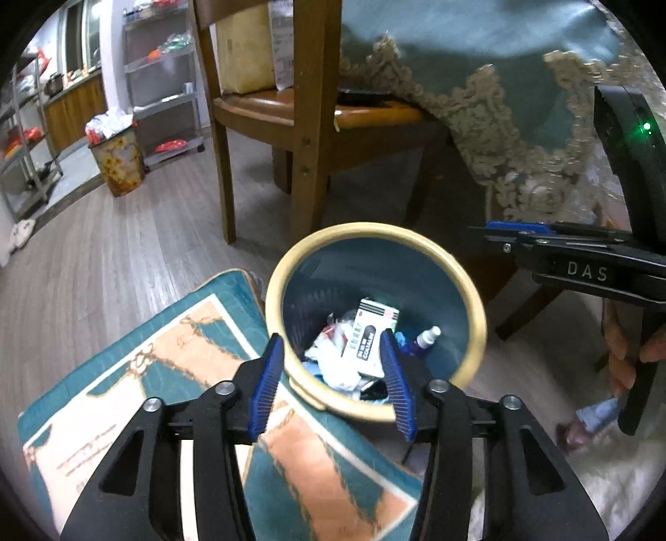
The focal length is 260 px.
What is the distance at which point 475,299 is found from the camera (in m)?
0.29

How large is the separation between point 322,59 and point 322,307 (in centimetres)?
36.6

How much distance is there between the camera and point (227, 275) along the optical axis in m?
0.33

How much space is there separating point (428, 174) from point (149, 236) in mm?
840

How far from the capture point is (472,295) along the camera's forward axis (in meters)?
0.29

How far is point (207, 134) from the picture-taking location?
1161mm

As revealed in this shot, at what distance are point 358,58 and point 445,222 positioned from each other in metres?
0.65

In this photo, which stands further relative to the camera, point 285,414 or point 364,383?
point 364,383

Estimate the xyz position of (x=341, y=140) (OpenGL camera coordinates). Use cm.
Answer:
(1.0, 16.3, -28.0)

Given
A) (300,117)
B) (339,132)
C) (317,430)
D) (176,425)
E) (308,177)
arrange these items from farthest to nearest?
(308,177)
(339,132)
(300,117)
(317,430)
(176,425)

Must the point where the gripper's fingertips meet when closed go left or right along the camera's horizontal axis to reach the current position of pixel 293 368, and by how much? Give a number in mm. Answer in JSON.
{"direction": "left", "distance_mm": 36}

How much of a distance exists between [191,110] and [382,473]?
1.51 meters

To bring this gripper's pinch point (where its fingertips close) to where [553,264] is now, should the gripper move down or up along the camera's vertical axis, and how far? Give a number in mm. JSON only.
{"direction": "up", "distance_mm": 39}

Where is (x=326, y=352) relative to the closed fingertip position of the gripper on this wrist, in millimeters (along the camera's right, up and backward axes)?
(-11, -84, -248)

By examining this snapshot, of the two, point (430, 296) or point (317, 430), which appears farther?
point (430, 296)

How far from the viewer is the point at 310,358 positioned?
369 millimetres

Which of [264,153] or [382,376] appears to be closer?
[382,376]

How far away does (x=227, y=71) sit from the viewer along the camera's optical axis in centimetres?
29.5

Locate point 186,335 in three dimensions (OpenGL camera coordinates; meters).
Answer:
(-0.172, -0.071, -0.257)

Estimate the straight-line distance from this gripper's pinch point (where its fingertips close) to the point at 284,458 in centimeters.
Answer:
15.8

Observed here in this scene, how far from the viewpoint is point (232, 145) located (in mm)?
1102

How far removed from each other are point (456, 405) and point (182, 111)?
1.47 m

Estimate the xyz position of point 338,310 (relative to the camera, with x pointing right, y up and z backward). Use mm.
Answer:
(9, -66, -467)

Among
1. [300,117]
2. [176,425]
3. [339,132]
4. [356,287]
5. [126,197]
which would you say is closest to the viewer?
[176,425]

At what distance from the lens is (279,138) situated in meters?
0.29

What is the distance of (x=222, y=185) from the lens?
54.7 cm

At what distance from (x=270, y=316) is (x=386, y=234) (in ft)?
0.65
